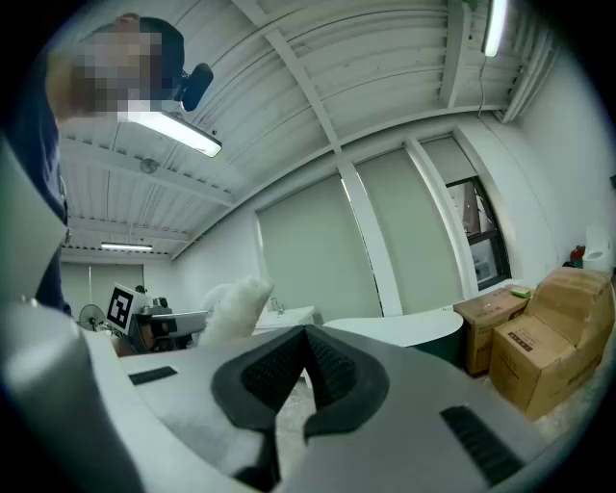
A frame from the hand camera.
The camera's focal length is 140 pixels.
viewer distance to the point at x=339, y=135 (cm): 149.9
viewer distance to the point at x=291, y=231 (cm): 210.1
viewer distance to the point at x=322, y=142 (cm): 159.7
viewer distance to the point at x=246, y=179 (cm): 200.9
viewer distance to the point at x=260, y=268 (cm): 212.4
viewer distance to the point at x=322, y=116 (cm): 116.3
